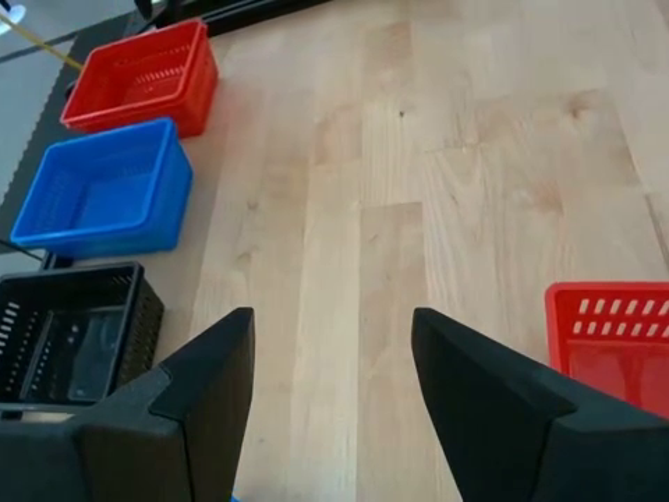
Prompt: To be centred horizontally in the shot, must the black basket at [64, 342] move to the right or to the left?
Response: right

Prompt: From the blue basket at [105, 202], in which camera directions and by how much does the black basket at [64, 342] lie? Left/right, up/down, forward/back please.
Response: 0 inches to the left; 5 inches down; 3 inches back

